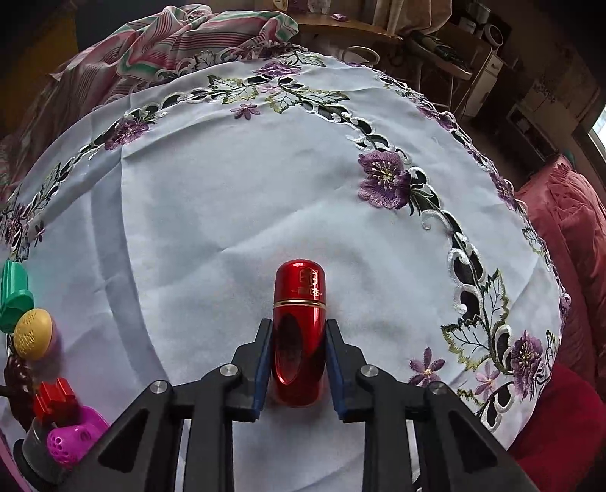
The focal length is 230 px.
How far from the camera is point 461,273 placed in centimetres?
14.1

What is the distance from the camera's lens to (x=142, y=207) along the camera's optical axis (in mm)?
144

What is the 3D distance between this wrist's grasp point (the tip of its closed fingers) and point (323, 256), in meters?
0.04

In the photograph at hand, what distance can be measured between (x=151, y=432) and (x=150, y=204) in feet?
0.50

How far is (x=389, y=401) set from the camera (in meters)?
0.06

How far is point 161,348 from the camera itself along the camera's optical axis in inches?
4.34

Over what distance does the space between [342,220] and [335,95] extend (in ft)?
0.59

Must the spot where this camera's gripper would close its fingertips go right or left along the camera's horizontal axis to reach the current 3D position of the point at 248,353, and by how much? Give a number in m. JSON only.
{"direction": "left", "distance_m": 0.021}

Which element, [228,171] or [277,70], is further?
[277,70]

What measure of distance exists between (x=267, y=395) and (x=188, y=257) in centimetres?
9.3

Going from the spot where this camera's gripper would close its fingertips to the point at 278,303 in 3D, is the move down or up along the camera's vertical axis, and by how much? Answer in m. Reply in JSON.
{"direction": "up", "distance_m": 0.018}

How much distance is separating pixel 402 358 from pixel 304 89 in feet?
0.94

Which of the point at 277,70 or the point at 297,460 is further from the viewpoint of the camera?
the point at 277,70

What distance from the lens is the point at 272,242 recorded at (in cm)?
14.1

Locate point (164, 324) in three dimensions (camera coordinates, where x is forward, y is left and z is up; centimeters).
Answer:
(11.6, 7.7, -3.4)

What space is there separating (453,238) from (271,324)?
0.15m

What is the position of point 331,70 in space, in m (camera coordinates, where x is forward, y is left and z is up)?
(0.250, -0.050, 0.286)

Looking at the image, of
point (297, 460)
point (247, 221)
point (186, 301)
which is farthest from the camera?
point (247, 221)

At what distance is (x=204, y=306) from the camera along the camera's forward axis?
12.2 centimetres

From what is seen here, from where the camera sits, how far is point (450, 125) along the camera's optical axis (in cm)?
22.7

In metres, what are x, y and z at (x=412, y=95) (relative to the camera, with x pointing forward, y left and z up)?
(0.246, -0.170, 0.250)

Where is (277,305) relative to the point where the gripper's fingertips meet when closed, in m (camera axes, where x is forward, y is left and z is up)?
(-0.019, 0.011, 0.017)

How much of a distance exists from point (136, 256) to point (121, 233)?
0.03 m

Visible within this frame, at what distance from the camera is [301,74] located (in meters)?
0.23

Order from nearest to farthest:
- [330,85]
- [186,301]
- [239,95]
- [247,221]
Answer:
1. [186,301]
2. [247,221]
3. [239,95]
4. [330,85]

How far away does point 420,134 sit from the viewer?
20.4 centimetres
